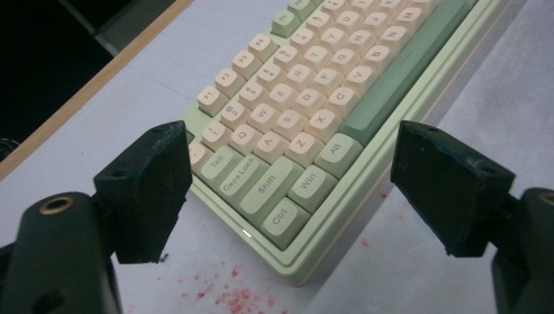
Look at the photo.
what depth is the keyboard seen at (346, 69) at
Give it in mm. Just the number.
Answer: 181
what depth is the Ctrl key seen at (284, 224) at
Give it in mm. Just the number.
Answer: 140
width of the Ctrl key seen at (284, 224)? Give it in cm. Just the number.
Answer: 1.7
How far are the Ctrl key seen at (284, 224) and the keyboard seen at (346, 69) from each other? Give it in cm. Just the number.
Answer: 10.7
